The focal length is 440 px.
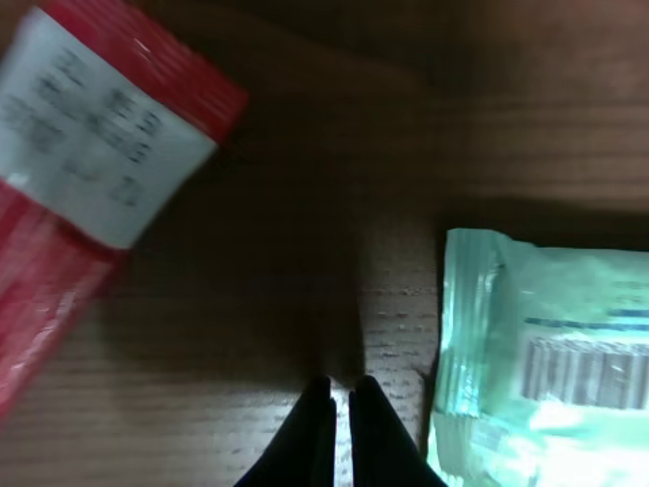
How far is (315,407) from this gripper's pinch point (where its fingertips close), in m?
0.017

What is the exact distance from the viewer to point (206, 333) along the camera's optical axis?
93 mm

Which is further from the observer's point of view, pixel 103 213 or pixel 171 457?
pixel 171 457

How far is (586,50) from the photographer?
0.084 m

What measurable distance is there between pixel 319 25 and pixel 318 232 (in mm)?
38

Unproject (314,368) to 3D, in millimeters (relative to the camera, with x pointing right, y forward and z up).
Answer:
(-2, 97, -28)

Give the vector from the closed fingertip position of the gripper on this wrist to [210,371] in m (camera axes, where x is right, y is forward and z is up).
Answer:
(-0.027, 0.000, 0.006)

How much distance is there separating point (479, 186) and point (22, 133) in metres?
0.082

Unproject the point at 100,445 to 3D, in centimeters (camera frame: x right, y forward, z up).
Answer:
(-5.0, 9.8, -4.5)

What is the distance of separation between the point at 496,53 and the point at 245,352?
0.079 m

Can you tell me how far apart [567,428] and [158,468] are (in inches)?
3.52

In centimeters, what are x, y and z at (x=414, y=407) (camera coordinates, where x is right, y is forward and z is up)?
(2.1, 10.3, -3.9)

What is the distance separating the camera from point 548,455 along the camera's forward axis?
0.288 feet

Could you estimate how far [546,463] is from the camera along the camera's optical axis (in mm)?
88

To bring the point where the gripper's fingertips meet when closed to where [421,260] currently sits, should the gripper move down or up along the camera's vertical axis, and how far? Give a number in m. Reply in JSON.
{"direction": "up", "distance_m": 0.030}

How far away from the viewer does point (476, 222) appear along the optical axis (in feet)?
0.300

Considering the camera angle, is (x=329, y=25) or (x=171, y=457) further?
(x=171, y=457)

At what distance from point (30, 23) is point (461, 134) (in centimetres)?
7.5

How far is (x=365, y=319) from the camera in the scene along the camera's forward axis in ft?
0.313

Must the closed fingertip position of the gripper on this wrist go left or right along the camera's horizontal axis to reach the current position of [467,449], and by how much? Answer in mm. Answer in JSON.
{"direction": "right", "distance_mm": 28}

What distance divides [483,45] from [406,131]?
0.070 feet

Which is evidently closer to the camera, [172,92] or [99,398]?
[172,92]

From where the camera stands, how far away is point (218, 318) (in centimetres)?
9.2

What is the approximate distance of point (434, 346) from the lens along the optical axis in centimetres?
9.9

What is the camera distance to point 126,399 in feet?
0.313
